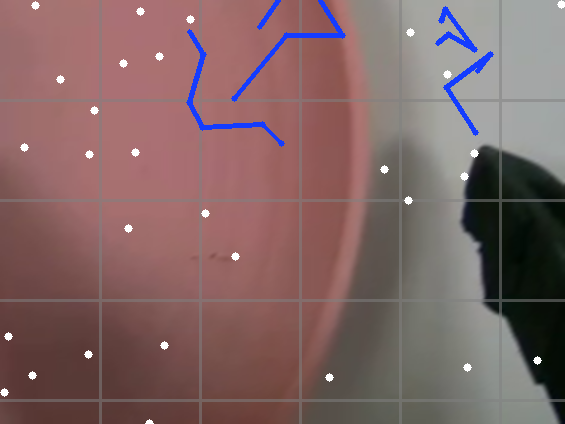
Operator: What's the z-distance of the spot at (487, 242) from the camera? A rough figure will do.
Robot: Around 12 centimetres
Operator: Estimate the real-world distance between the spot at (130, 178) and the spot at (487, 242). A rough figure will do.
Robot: Around 6 centimetres
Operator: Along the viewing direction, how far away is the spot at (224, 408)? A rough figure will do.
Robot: Around 13 centimetres
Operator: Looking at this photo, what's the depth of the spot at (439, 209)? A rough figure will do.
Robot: Around 14 centimetres
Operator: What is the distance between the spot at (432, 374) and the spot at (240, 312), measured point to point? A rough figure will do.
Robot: Around 3 centimetres
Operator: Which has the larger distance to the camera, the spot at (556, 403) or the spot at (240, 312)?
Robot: The spot at (240, 312)
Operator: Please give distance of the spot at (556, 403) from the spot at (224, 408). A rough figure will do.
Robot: Around 5 centimetres
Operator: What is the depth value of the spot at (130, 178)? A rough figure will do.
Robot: Around 14 centimetres
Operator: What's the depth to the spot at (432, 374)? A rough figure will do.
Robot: Around 14 centimetres
